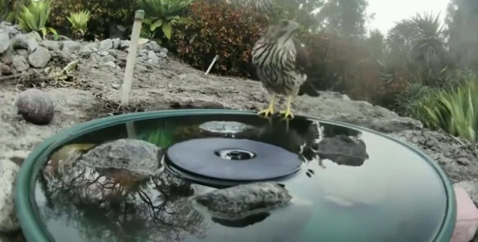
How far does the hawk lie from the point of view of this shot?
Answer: roughly 240 cm
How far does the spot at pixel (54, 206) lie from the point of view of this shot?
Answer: roughly 176 cm
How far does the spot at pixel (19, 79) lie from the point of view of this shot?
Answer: roughly 302 cm
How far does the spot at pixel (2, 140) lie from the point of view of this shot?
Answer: roughly 248 cm
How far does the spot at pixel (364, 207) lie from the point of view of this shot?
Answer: roughly 184 cm
